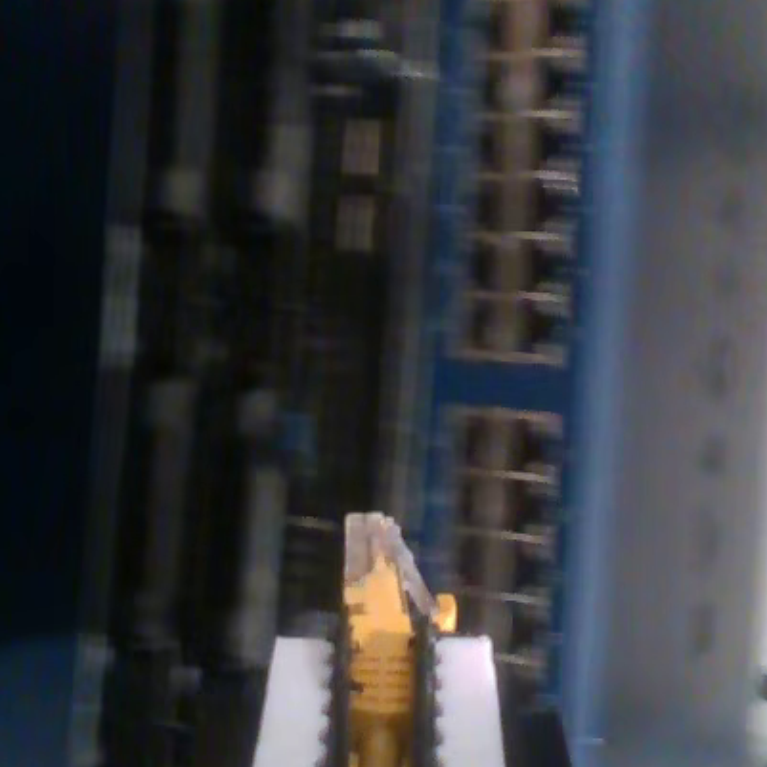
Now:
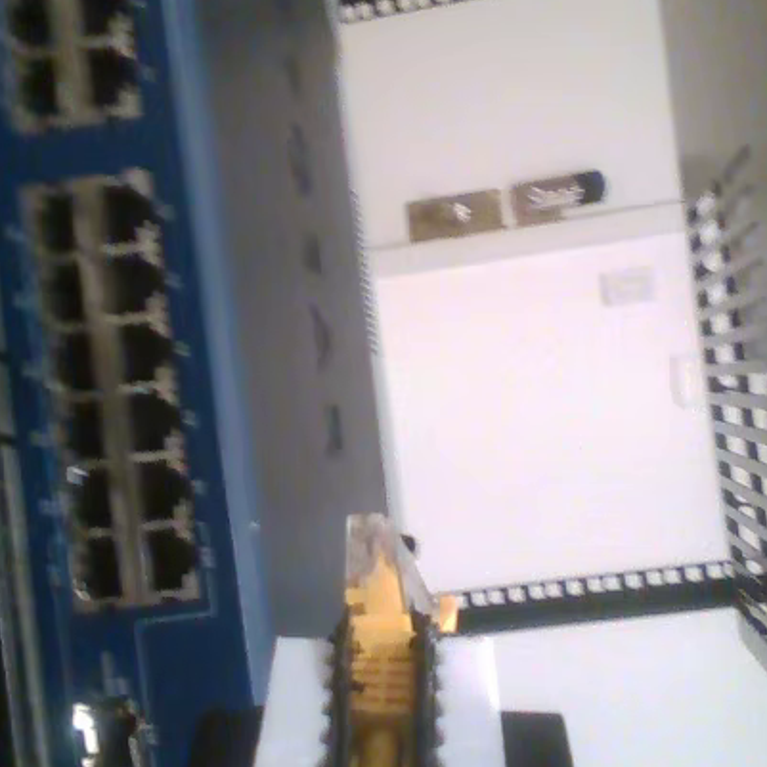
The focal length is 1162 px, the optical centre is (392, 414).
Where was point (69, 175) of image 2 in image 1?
[490, 403]
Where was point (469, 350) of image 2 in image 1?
out of view
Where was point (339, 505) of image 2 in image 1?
[688, 699]
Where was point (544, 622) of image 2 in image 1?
out of view
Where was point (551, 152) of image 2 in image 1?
out of view
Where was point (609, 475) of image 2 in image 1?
out of view
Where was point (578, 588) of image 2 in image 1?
out of view
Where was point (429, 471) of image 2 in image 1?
out of view
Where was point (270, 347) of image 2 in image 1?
[643, 562]
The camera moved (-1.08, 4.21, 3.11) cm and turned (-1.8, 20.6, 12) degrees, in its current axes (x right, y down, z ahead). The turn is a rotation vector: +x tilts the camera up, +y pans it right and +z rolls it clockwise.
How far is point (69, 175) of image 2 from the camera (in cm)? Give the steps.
In image 1: (490, 403)
Lens distortion: small
With the camera's turn undone = (490, 403) rotated by (1.8, -20.6, -12) degrees = (58, 390)
Parallax in y = 390 − 175 = 215 px
Pixels from centre = 390 − 414 = -24 px
Depth = (focal length × move down − pixels from centre × move ahead) / parallax = (1162 × 4.21 − (-24) × 3.11) / 215 = (4892.02 − (-74.64)) / 215 = 4966.66 / 215 = 23.1 cm
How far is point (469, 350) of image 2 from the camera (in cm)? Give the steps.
In image 1: out of view, so can't triangulate
Depth by eye ≈ 180.2 cm
